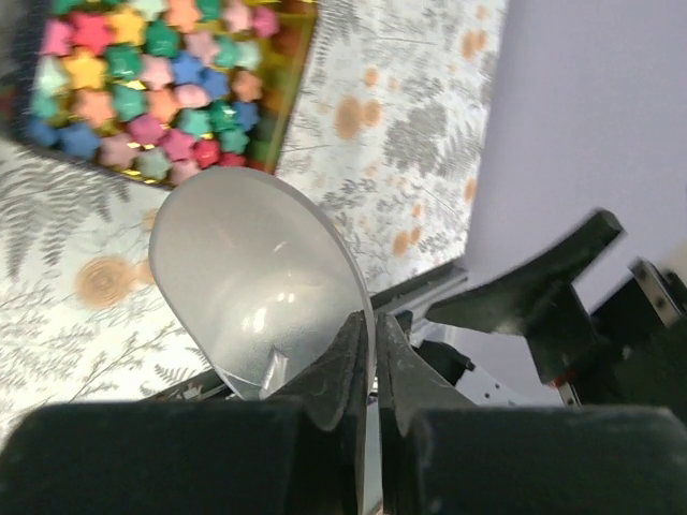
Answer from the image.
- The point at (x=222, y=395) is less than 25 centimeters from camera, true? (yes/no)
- No.
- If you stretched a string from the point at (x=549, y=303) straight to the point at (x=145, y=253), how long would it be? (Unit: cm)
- I get 30 centimeters.
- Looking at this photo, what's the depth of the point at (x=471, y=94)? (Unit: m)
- It's about 0.71 meters away.
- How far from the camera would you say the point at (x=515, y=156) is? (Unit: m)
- That's 0.79 meters.
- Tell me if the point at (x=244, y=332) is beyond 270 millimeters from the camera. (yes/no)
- No.
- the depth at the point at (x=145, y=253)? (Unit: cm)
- Close to 37 centimeters.
